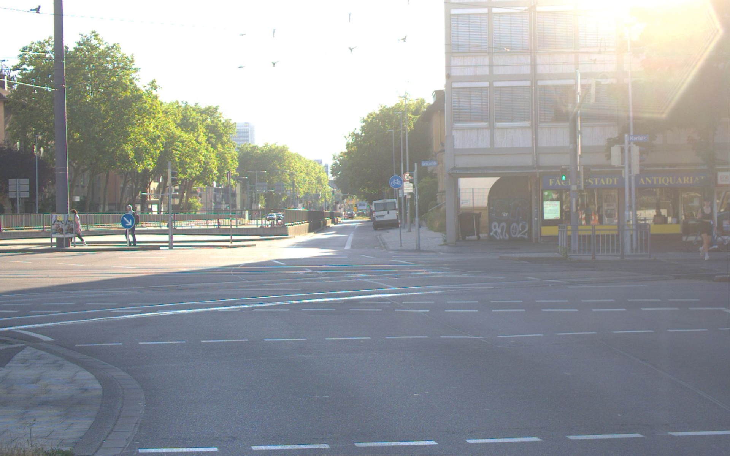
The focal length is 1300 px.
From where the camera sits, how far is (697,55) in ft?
159

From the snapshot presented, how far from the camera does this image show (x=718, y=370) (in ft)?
40.0

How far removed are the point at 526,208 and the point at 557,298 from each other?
37544 mm

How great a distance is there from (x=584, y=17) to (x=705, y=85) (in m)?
6.85

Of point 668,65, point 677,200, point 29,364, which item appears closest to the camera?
point 29,364

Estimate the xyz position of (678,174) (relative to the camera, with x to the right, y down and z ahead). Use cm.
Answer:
(1282, -195, 5286)

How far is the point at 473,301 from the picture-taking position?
20.4m

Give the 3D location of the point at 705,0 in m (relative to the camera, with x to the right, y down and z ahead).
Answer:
(12.79, -8.25, 48.59)

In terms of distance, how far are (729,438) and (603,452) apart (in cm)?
105

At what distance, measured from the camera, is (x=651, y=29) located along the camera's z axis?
54310 mm

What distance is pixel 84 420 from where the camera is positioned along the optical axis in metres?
9.33

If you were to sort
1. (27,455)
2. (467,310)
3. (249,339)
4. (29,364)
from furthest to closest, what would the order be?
(467,310), (249,339), (29,364), (27,455)

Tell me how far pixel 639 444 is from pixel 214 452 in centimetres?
275

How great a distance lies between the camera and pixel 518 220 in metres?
58.3

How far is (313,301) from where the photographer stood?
20754 millimetres

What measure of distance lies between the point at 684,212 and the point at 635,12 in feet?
28.2

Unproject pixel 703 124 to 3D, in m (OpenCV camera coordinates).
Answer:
(13.14, -3.80, 50.15)

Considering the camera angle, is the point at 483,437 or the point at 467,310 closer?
the point at 483,437

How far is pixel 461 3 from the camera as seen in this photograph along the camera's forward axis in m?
55.2

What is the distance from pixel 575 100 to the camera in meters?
54.9

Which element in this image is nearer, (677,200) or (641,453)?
(641,453)

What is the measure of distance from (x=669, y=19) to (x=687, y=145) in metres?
7.19

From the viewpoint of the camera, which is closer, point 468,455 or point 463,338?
point 468,455
